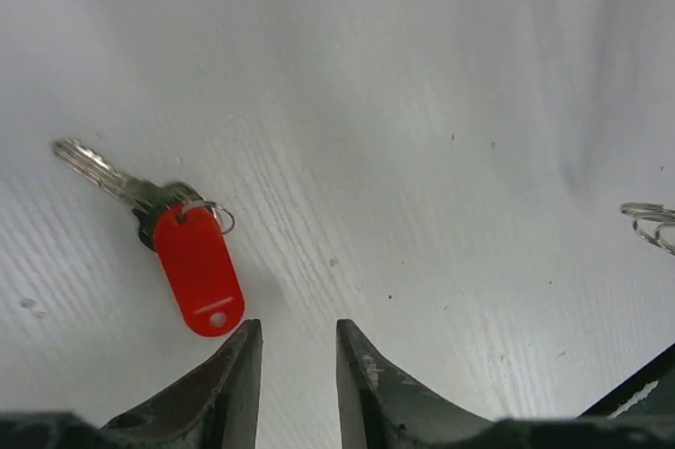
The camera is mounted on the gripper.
- claw tip to the red key tag distance: 0.044 m
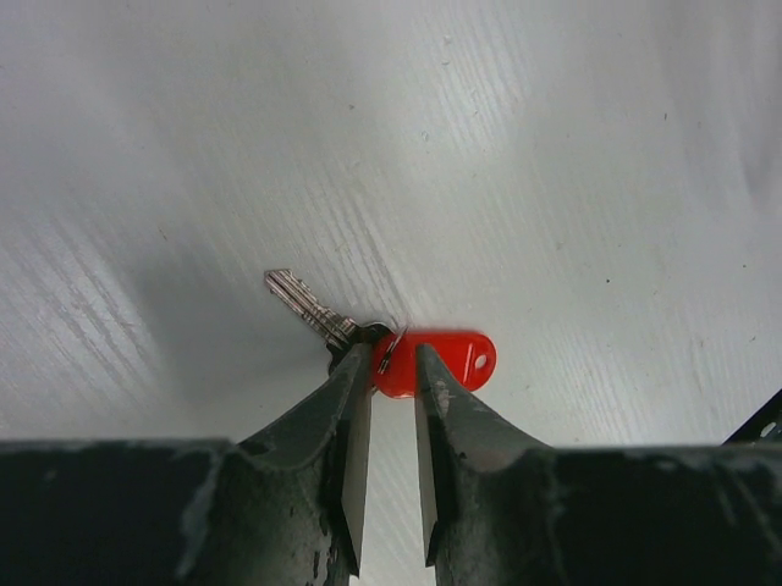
- claw tip to the silver key @ (335, 329) distance: 0.019 m
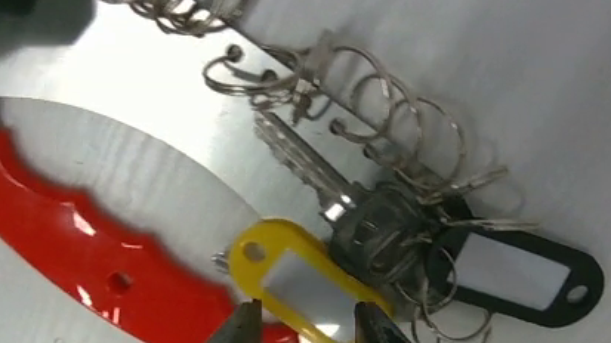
- claw tip to the yellow tag distance: 0.015 m
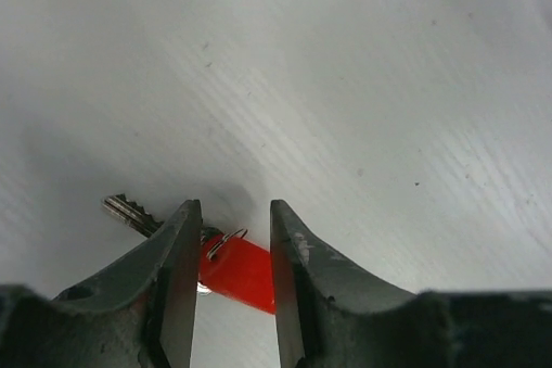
- claw tip to the red key tag distance: 0.021 m
